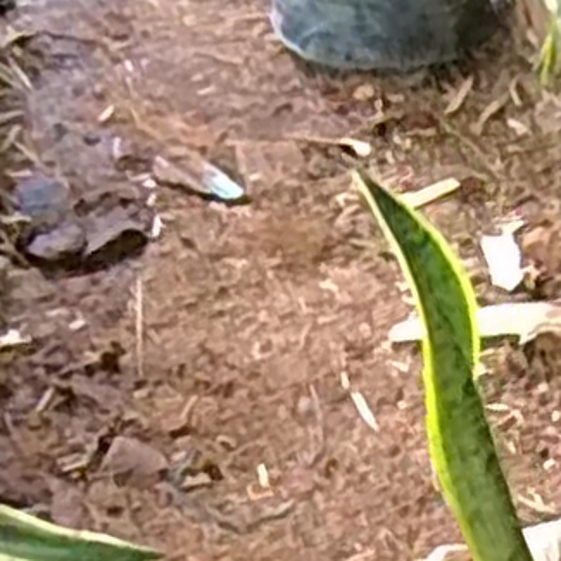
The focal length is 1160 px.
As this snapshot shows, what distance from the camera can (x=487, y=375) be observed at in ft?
3.728

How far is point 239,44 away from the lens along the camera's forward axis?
1669mm

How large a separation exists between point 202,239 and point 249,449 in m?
0.328

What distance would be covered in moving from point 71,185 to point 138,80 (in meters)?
0.249

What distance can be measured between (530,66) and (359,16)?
0.841ft

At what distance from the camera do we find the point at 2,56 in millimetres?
1607

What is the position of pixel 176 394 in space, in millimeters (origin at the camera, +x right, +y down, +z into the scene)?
(-99, 110, 1137)

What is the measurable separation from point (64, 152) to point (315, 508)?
61.7cm

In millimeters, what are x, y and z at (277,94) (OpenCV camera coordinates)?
(-3, -251, 1573)

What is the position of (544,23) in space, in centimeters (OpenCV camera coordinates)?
(37.7, -36.7, 163.4)

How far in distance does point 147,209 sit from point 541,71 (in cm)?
59.3

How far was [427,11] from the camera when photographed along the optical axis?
5.069 feet

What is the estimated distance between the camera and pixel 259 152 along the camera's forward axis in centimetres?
145.0

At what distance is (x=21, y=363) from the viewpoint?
1149 millimetres

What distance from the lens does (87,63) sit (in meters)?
1.607

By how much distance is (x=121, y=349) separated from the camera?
117.6 cm

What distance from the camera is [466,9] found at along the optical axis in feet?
5.367

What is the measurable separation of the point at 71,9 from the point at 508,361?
914 millimetres
